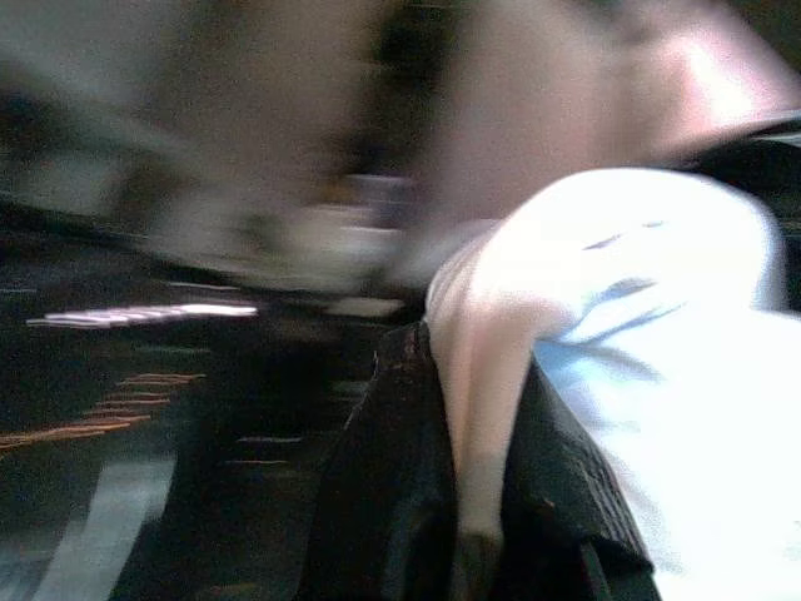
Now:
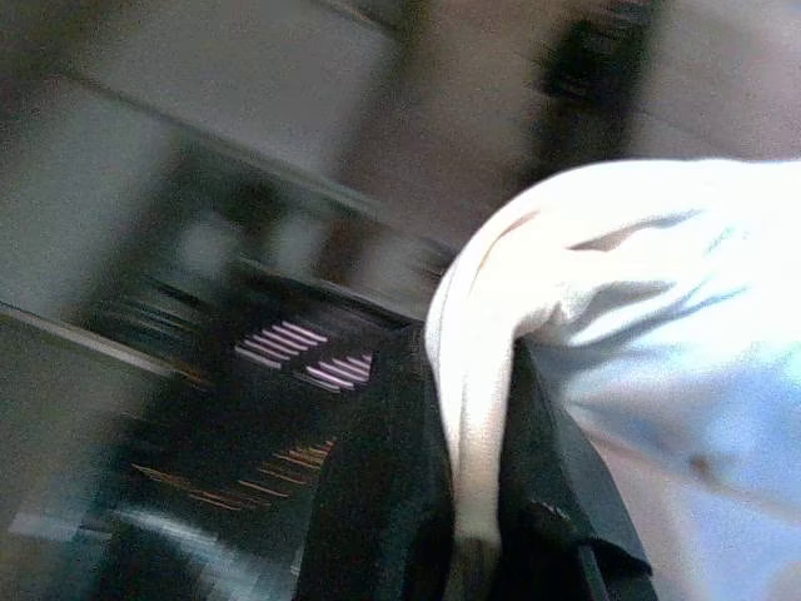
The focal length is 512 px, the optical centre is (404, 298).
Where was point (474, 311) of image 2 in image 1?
moved
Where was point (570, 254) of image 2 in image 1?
on the gripper
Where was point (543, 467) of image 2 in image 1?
on the gripper
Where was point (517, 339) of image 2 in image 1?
on the gripper
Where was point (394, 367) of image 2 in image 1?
on the gripper
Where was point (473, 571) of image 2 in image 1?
on the gripper
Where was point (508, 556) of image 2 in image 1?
on the gripper
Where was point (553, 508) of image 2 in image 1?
on the gripper
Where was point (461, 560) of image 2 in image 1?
on the gripper
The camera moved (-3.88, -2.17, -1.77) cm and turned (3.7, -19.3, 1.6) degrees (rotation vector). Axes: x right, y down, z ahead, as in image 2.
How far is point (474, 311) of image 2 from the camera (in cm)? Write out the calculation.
In image 1: it moved, so can't triangulate
Estimated depth ≈ 7.1 cm
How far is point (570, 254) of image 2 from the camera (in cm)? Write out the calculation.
In image 1: it moves with the camera, so can't triangulate
Estimated depth ≈ 8.1 cm
